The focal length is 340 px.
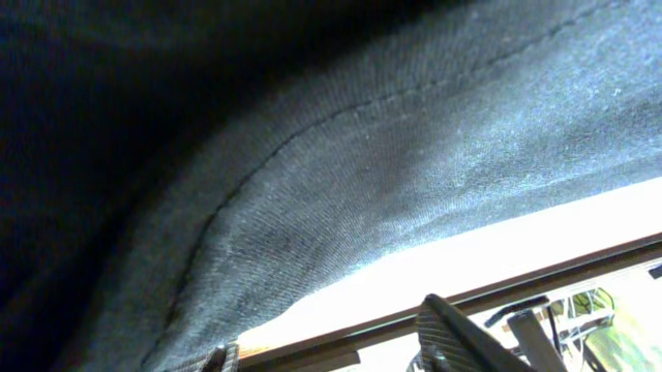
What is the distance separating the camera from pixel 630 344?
122.0cm

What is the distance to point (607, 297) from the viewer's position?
3.850 feet

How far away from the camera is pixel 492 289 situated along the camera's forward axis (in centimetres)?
28.1

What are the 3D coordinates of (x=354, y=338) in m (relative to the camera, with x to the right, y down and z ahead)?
(0.017, 0.122, 0.271)

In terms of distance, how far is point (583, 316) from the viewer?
3.913 feet

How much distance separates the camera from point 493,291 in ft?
0.93

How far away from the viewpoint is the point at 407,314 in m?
0.27

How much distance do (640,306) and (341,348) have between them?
141.7 cm

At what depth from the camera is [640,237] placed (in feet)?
0.91

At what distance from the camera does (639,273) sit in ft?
0.99

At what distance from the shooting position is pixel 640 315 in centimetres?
116.7

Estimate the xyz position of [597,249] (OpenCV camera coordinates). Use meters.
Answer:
(0.216, 0.051, 0.271)

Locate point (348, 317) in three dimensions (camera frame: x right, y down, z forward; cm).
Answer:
(1.1, 9.6, 24.5)

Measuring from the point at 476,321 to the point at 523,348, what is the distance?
4.5cm

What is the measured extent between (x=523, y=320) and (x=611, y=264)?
0.295 feet
